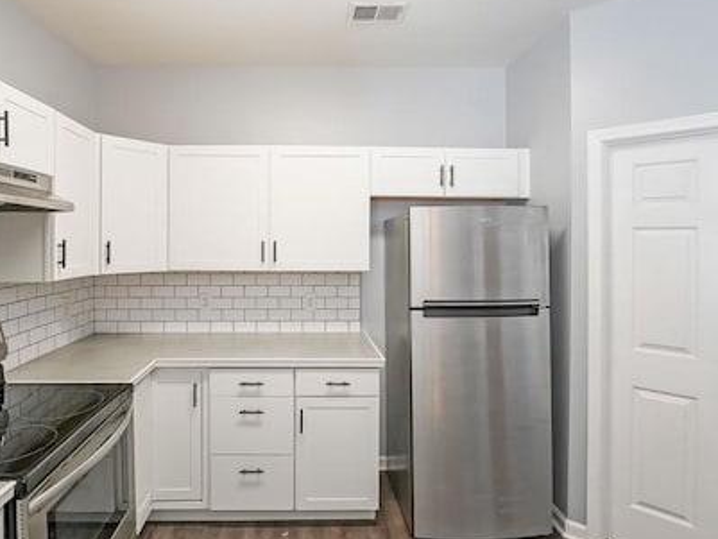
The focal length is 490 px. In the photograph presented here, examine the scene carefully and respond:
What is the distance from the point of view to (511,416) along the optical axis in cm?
268

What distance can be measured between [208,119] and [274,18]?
3.11 ft

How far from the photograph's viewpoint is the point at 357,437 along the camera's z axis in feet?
8.99

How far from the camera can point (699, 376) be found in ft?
8.20

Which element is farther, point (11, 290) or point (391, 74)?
point (391, 74)

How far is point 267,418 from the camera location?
2671 millimetres

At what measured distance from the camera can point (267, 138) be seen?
127 inches

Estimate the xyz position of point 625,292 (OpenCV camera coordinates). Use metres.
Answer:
(1.31, 0.11, 2.66)

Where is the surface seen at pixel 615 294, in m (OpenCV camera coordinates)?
(1.27, 0.12, 2.68)

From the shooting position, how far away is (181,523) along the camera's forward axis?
2679mm

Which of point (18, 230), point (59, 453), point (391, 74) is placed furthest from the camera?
point (391, 74)

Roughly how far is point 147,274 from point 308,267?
112 cm

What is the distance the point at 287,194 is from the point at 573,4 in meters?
1.80

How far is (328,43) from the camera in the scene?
112 inches

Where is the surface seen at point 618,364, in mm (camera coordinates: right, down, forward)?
(1286, 469, 2696)

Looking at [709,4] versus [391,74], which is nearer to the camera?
[709,4]

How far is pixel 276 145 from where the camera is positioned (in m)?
3.00

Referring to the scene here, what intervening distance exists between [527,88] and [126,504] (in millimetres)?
3120

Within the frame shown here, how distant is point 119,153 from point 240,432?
1.67m

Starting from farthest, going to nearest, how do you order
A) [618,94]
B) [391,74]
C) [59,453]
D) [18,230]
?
[391,74]
[618,94]
[18,230]
[59,453]

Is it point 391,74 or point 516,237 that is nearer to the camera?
point 516,237

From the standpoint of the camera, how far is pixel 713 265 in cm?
243

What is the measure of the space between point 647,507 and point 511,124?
2280 millimetres
